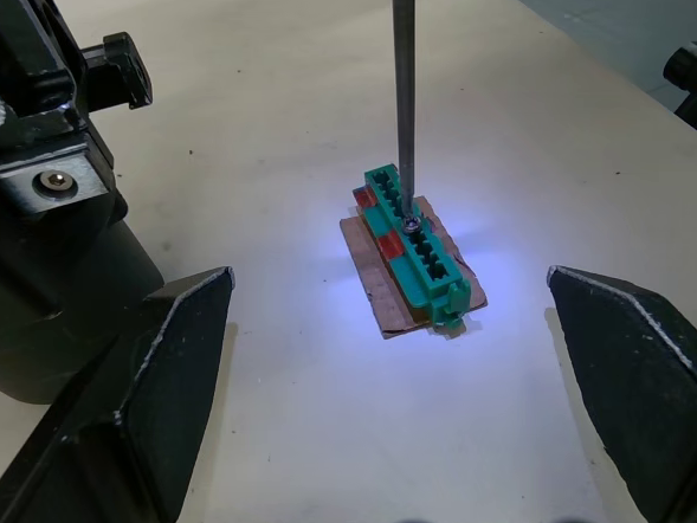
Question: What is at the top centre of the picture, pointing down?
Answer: A thin dark metal rod

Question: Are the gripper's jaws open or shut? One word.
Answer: Open

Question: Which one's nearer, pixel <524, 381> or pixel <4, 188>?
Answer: pixel <4, 188>

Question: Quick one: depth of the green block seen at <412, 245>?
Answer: around 11.4cm

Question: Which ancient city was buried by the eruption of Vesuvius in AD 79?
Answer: Pompeii was buried by the eruption of Vesuvius in AD 79.

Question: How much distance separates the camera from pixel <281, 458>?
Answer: around 10.3cm

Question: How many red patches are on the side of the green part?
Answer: Two

